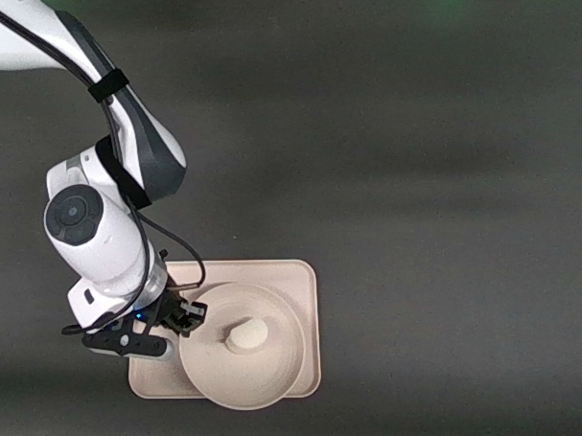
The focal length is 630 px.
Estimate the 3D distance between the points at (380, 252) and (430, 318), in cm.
13.0
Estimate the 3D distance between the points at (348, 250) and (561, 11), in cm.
63.7
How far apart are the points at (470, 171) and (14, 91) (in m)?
0.85
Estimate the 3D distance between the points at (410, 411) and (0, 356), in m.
0.66
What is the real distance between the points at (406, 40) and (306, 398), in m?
0.68
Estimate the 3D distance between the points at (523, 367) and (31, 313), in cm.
79.4
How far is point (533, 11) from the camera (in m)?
1.20
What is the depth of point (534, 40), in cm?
118.0
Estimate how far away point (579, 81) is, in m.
1.15
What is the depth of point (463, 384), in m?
0.97
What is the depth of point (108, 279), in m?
0.71
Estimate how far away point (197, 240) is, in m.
1.08
